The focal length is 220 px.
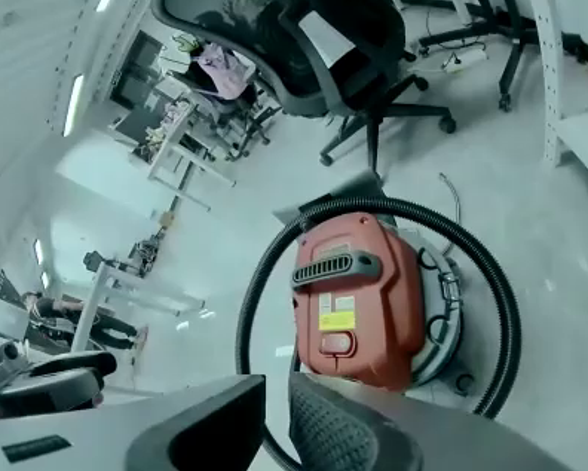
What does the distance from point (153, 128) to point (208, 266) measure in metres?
1.781

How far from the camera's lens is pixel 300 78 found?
0.766 m

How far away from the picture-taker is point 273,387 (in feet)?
2.664

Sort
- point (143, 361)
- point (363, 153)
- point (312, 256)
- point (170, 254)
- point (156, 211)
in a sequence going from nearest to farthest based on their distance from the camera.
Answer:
1. point (312, 256)
2. point (363, 153)
3. point (143, 361)
4. point (170, 254)
5. point (156, 211)

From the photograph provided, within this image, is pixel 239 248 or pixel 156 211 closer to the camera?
pixel 239 248

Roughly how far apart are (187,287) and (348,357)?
2019mm

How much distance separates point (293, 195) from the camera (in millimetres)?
1389

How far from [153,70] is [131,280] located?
517.5 cm

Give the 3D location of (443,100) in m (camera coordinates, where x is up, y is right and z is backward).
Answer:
(0.649, 0.701, -0.900)

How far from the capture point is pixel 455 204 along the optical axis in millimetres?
689

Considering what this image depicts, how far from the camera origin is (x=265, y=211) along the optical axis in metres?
1.540

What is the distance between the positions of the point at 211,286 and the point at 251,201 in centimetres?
73.5

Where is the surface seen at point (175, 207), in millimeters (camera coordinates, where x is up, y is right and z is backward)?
(615, -2380, -4242)

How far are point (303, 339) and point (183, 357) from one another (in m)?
1.582

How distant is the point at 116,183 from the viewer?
140.08 inches

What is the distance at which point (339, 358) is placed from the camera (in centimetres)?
28.8

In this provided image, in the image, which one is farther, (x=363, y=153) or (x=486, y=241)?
(x=363, y=153)

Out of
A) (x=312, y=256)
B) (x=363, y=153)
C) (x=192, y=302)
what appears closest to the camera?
(x=312, y=256)

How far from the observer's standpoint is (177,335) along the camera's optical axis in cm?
167.7

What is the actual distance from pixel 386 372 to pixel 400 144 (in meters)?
1.003

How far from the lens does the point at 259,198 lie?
1.701 m

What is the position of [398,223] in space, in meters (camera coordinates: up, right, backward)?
(0.049, 0.386, -0.801)

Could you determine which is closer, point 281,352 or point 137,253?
point 281,352
